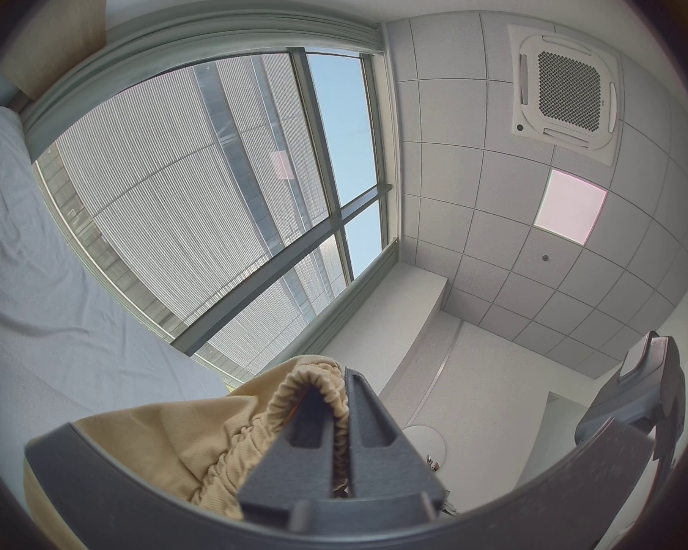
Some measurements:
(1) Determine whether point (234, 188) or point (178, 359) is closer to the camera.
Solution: Point (178, 359)
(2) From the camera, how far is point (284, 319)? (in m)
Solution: 1.72 m
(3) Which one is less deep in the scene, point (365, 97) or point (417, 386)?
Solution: Point (365, 97)
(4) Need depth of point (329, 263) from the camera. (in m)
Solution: 2.01 m
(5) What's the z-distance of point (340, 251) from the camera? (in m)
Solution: 2.06 m
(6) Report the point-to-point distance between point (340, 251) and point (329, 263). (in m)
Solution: 0.18 m
